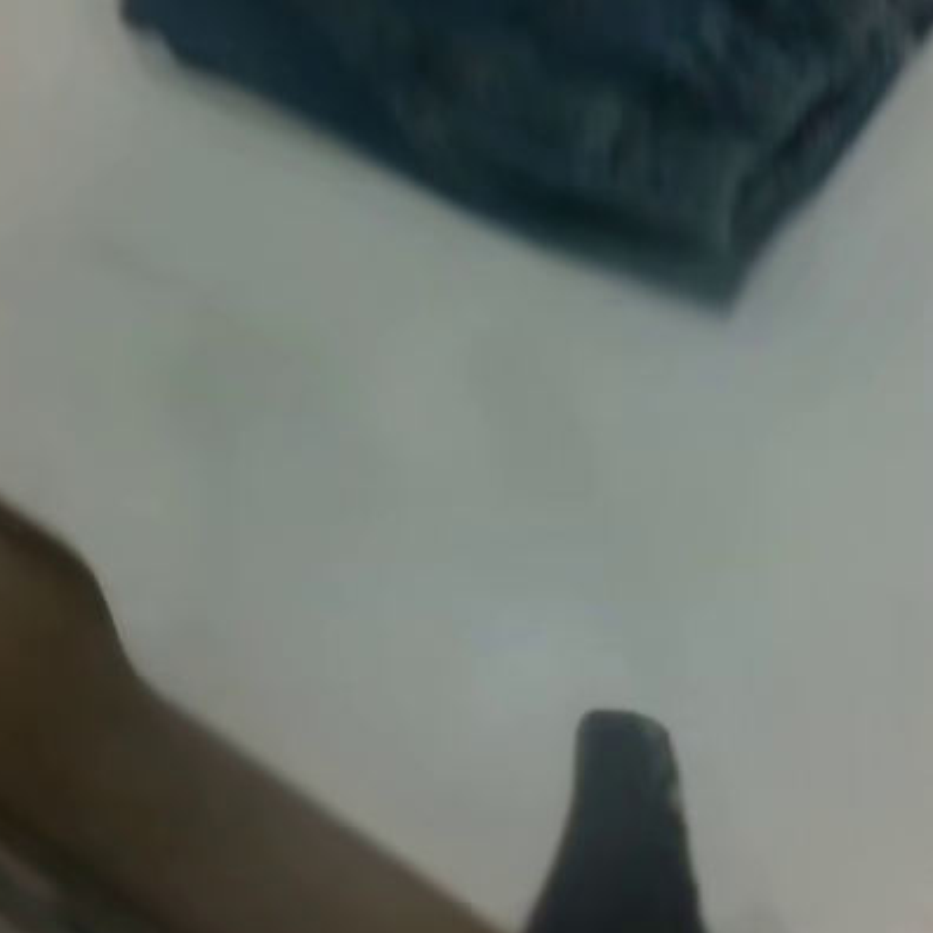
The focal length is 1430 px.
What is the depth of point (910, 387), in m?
0.52
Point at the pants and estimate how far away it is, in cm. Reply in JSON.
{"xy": [566, 45], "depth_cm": 52.7}
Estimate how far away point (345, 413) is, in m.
0.52
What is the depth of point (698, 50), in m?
0.52
